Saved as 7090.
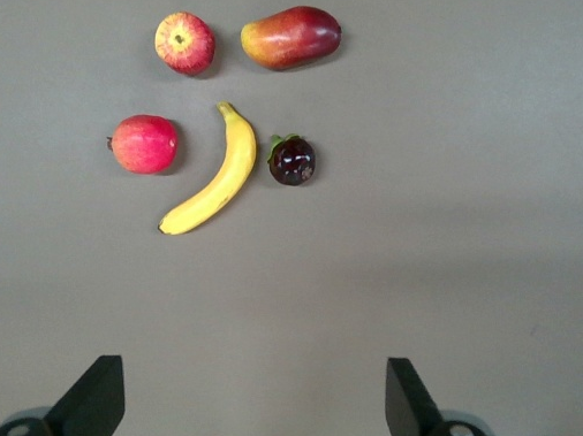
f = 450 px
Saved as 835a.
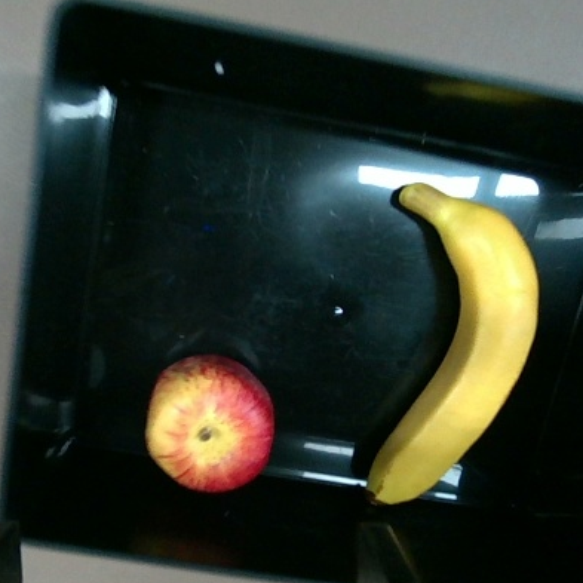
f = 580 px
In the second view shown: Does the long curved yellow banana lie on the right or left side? Right.
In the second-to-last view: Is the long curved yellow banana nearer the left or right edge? Left.
